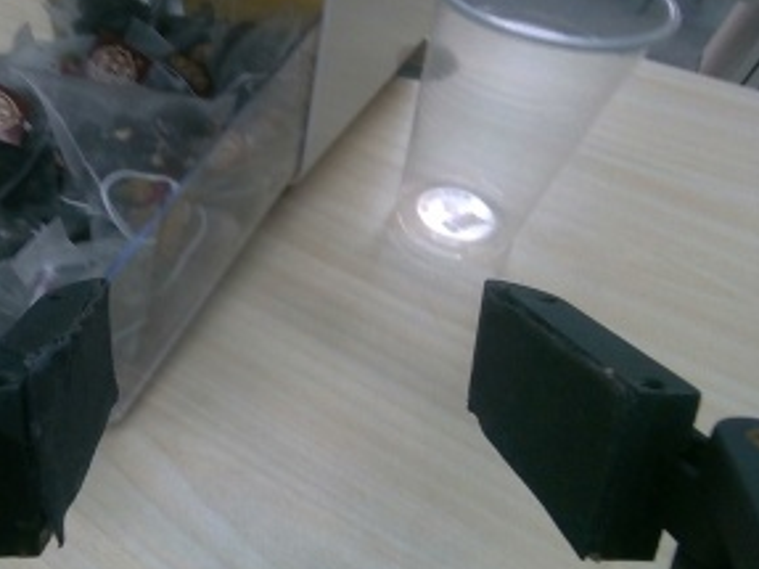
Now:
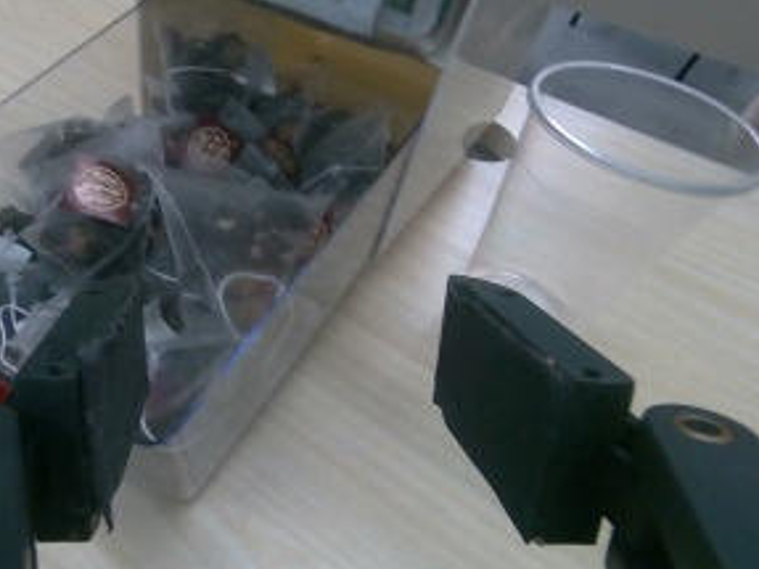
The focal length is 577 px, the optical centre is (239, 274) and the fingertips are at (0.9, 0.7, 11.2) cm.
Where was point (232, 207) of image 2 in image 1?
[128, 116]
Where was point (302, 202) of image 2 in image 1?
[204, 106]
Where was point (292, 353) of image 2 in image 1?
[215, 272]
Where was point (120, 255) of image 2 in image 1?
[22, 180]
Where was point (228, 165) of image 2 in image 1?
[134, 84]
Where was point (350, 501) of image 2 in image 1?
[285, 413]
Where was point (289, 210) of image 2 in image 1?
[190, 115]
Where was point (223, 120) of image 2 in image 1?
[128, 42]
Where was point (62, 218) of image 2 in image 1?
out of view
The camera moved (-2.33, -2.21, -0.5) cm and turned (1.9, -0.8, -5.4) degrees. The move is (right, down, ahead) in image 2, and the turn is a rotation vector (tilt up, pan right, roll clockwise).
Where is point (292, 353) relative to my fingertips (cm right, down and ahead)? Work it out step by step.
Same point in image 1: (215, 272)
Lens distortion: small
Without the rotation = (215, 272) rotated by (-1.9, 0.8, 5.4) degrees = (222, 289)
Parallax in x = 222 - 292 = -70 px
Pixels from centre = 222 - 239 = -17 px
Depth = (focal length * move right - pixels from centre * move ahead) / parallax = (577 * (-2.33) - (-17) * (-0.5)) / (-70) = (-1344.41 - 8.5) / (-70) = -1352.91 / (-70) = 19.3 cm
Right of the camera = (x - centre x) * depth / focal length = (292 - 239) * 19.3 / 577 = 1.8 cm
Down from the camera = (y - centre y) * depth / focal length = (353 - 274) * 19.3 / 577 = 2.6 cm
Offset = (right, down, depth) - fingertips = (1.8, 2.6, 19.3) - (0.9, 0.7, 11.2) = (0.9, 1.9, 8.1) cm
Between the fingers? no
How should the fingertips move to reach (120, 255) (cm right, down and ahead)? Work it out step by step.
Same point in image 1: (22, 180)
Lens distortion: small
Without the rotation = (22, 180) rotated by (-1.9, 0.8, 5.4) degrees = (41, 181)
Parallax in x = 41 - 120 = -79 px
Pixels from centre = 41 - 239 = -198 px
Depth = (focal length * move right - pixels from centre * move ahead) / parallax = (577 * (-2.33) - (-198) * (-0.5)) / (-79) = (-1344.41 - 99) / (-79) = -1443.41 / (-79) = 18.3 cm
Right of the camera = (x - centre x) * depth / focal length = (120 - 239) * 18.3 / 577 = -3.8 cm
Down from the camera = (y - centre y) * depth / focal length = (255 - 274) * 18.3 / 577 = -0.6 cm
Offset = (right, down, depth) - fingertips = (-3.8, -0.6, 18.3) - (0.9, 0.7, 11.2) = (-4.7, -1.3, 7.1) cm
Between the fingers? no
